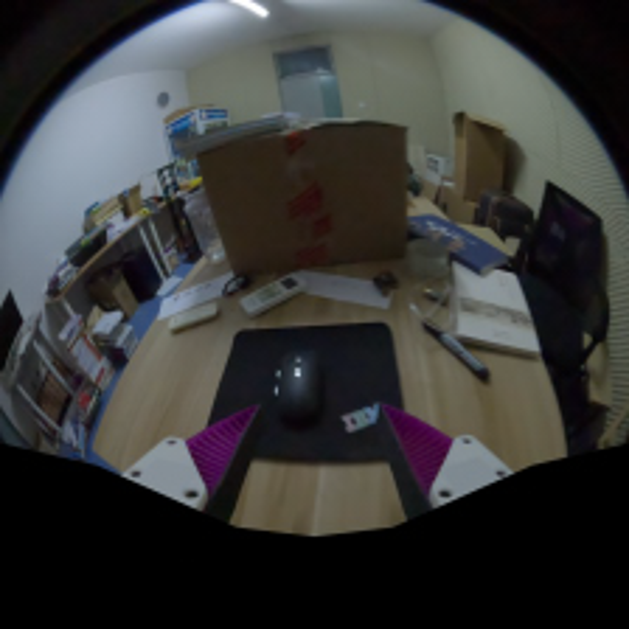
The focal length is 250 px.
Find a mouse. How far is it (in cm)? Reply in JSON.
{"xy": [299, 377], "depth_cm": 29.4}
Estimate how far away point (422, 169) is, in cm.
264.3
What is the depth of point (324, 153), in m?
0.379
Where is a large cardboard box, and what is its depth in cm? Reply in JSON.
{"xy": [329, 192], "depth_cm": 43.1}
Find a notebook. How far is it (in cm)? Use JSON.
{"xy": [490, 310], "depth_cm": 35.5}
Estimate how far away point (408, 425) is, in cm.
11.8
